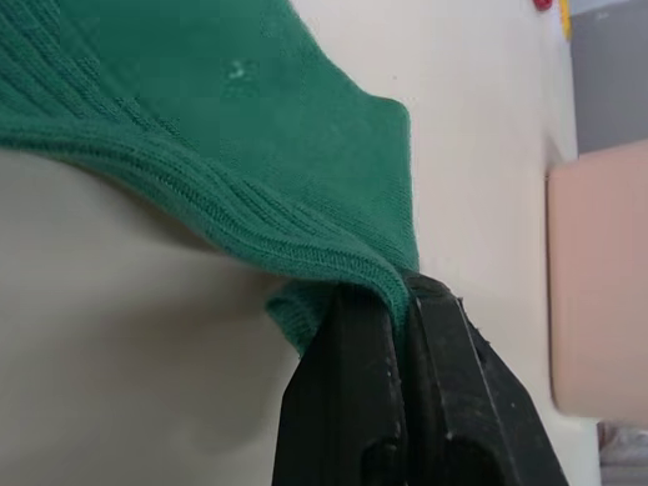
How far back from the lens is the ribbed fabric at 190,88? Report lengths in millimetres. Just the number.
95
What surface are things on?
A plain white surface
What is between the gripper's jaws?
Part of a green ribbed cloth item is between the black gripper jaws.
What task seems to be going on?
Picking up or moving a fabric item
